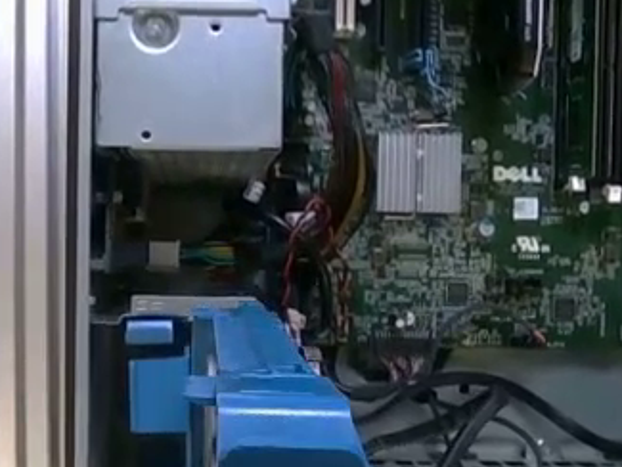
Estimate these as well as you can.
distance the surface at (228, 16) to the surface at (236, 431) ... 18.6cm
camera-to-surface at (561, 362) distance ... 43.9cm
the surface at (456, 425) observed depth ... 42.1cm
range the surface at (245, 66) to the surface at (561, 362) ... 27.3cm
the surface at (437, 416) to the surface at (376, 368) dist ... 4.4cm
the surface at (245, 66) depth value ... 25.8cm
